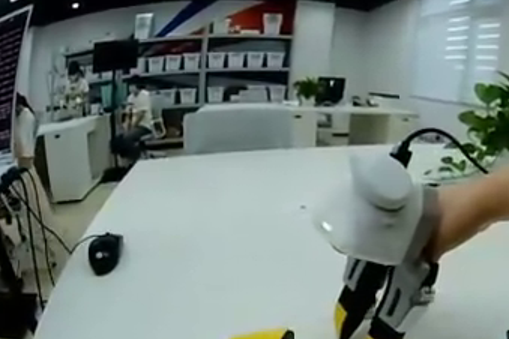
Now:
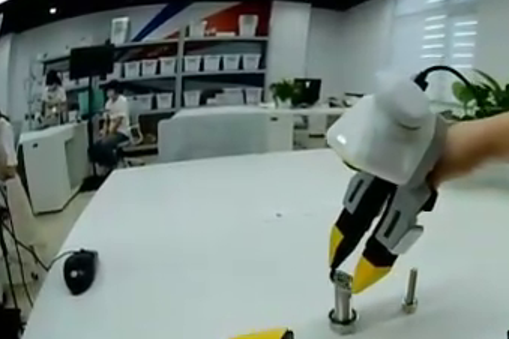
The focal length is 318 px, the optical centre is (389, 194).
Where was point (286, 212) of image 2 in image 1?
[309, 204]
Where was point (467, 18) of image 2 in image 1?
[491, 20]
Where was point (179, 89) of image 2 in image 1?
[203, 84]
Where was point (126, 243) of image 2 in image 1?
[152, 229]
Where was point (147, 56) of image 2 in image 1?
[171, 51]
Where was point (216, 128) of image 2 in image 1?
[240, 124]
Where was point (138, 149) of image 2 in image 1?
[161, 142]
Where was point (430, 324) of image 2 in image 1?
[446, 314]
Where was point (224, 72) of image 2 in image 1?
[248, 69]
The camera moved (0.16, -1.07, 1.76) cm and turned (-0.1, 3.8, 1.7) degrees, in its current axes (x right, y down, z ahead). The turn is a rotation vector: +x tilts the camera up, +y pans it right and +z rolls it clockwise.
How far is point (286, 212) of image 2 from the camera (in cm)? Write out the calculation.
Match in image 1: (309, 204)
Lens distortion: small
With the camera's turn undone = (309, 204) rotated by (0.1, -3.8, -1.7) degrees = (287, 206)
Parallax in y = 206 - 212 = -6 px, too small to triangulate
Depth ≈ 64.1 cm
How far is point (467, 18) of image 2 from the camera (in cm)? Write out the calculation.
Match in image 1: (491, 20)
Lens distortion: too large to triangulate
Depth ≈ 289.0 cm
